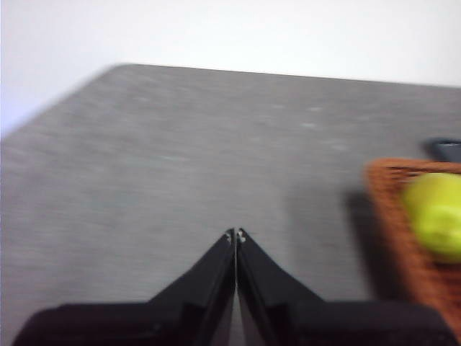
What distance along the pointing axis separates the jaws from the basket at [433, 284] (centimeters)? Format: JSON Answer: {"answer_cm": 4.2}
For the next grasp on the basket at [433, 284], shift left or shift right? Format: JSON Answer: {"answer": "right"}
